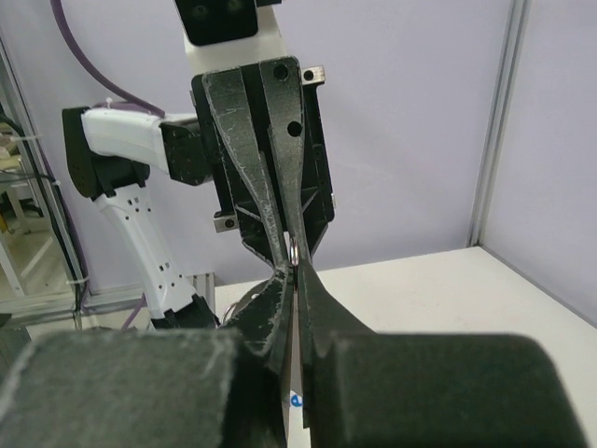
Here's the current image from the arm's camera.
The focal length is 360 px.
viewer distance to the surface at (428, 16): 29.5 inches
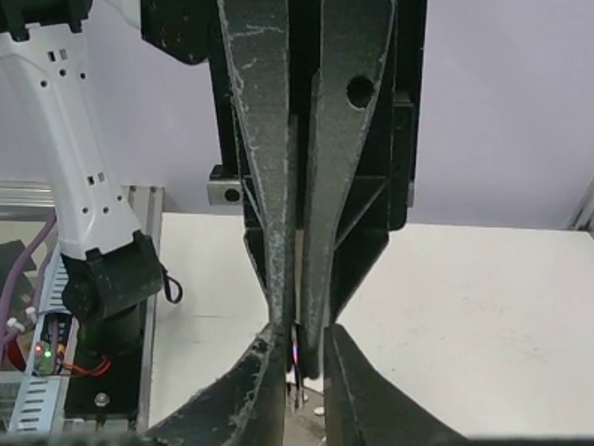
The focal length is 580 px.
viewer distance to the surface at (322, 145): 6.5 inches
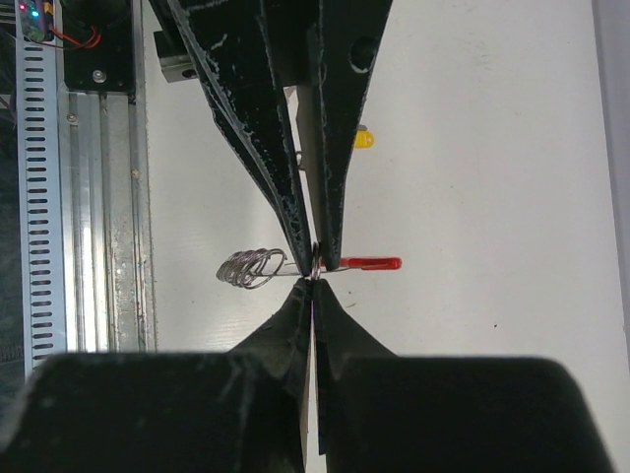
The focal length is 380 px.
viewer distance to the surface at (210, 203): 17.7 inches
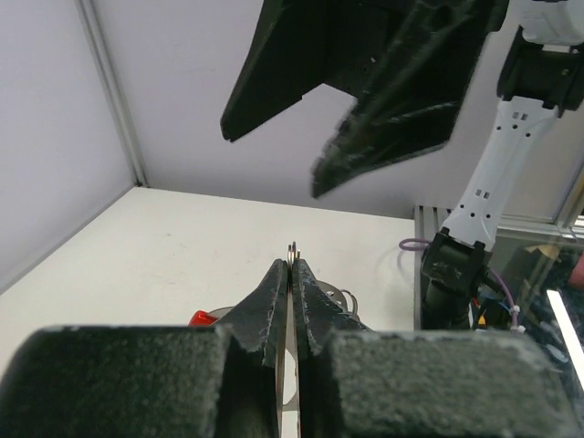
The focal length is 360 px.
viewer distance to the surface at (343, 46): 7.8 inches
